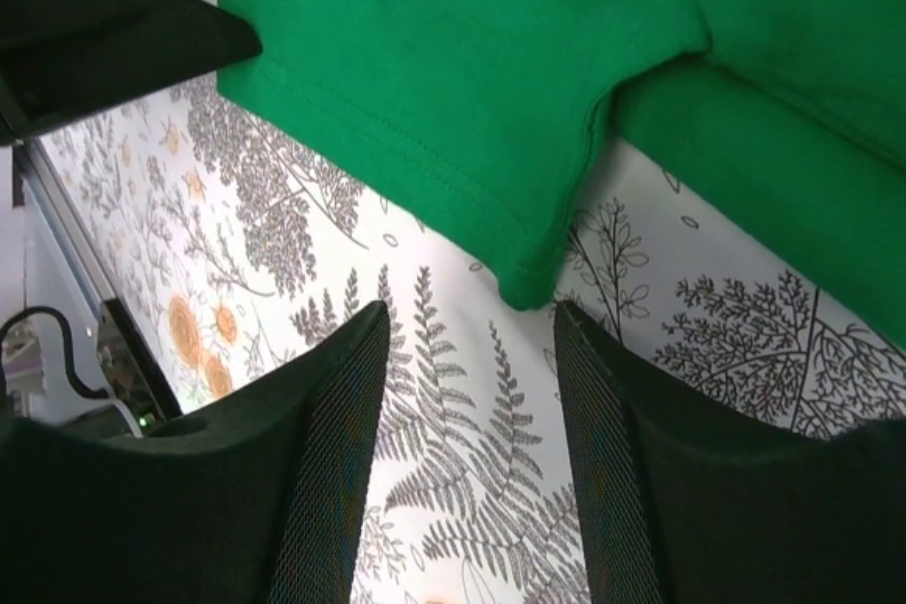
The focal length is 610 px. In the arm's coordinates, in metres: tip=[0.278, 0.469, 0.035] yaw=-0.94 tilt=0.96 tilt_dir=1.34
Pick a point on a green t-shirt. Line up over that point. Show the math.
Green t-shirt: pixel (453, 11)
Where the gripper would land: (500, 305)
Error right in the picture ≈ -0.016 m
Error up in the picture ≈ 0.073 m
Picture right, in the arm's axes = (cos(yaw), sin(yaw)) = (cos(-0.94), sin(-0.94)) = (0.590, -0.808)
Picture up, in the arm's axes = (-sin(yaw), cos(yaw)) = (0.808, 0.590)
Move = error right × picture right + error up × picture up = -0.016 × (0.590, -0.808) + 0.073 × (0.808, 0.590) = (0.050, 0.056) m
New position = tip + move = (0.278, 0.469) + (0.050, 0.056) = (0.328, 0.525) m
Distance to move = √(0.050² + 0.056²) = 0.075 m
Lined up already (within 0.02 m)? 0.075 ≥ 0.02, so no
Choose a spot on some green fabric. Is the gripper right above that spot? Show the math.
Green fabric: pixel (875, 237)
Where the gripper would land: (500, 305)
Error right in the picture ≈ 0.079 m
Error up in the picture ≈ 0.029 m
Picture right, in the arm's axes = (cos(yaw), sin(yaw)) = (cos(-0.94), sin(-0.94)) = (0.590, -0.808)
Picture up, in the arm's axes = (-sin(yaw), cos(yaw)) = (0.808, 0.590)
Move = error right × picture right + error up × picture up = 0.079 × (0.590, -0.808) + 0.029 × (0.808, 0.590) = (0.070, -0.047) m
New position = tip + move = (0.278, 0.469) + (0.070, -0.047) = (0.348, 0.422) m
Distance to move = √(0.070² + (-0.047)²) = 0.084 m
Lined up (within 0.02 m)? 0.084 ≥ 0.02, so no
